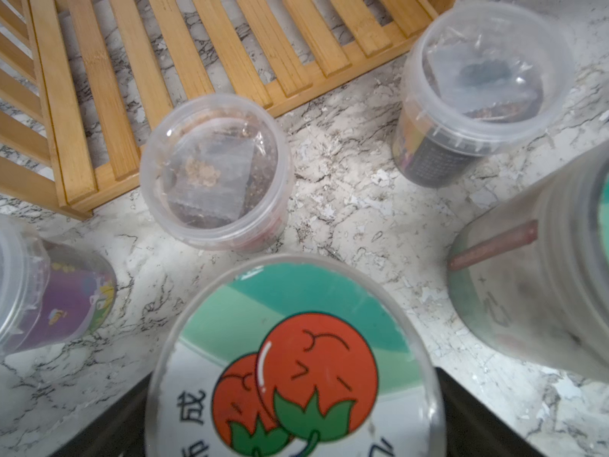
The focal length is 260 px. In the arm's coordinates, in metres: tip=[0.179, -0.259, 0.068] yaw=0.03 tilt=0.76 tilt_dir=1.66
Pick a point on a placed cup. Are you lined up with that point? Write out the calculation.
Placed cup: pixel (488, 70)
Where the gripper would land if it went straight down: (298, 377)
Offset right in the image ≈ 0.091 m
Offset up in the image ≈ 0.125 m
Image right, in the arm's axes = (cos(yaw), sin(yaw)) = (cos(0.03), sin(0.03)) = (1.000, 0.030)
Image up, in the arm's axes = (-sin(yaw), cos(yaw)) = (-0.030, 1.000)
Move = offset right × image right + offset up × image up = 0.091 × (1.000, 0.030) + 0.125 × (-0.030, 1.000) = (0.087, 0.128) m
Target = tip + move = (0.179, -0.259) + (0.087, 0.128) = (0.266, -0.131) m
Distance to move = √(0.087² + 0.128²) = 0.155 m
Lined up (within 0.02 m)? 0.155 ≥ 0.02, so no
